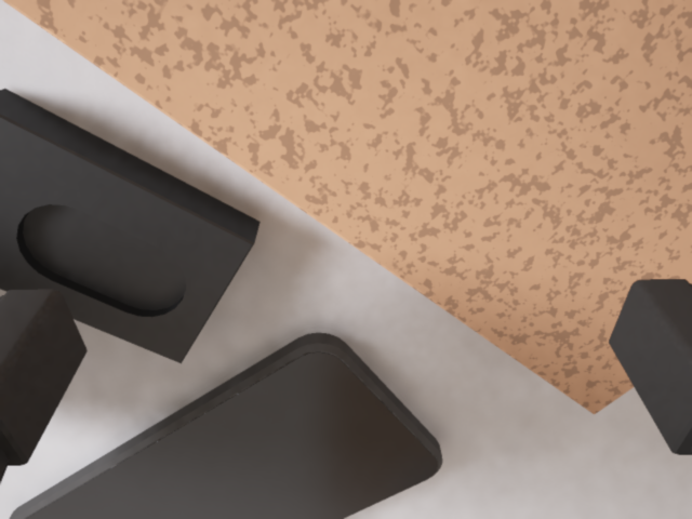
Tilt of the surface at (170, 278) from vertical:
90°
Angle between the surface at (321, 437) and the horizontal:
0°
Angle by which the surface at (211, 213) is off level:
90°
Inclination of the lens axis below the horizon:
60°
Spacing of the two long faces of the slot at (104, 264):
0.9 inches
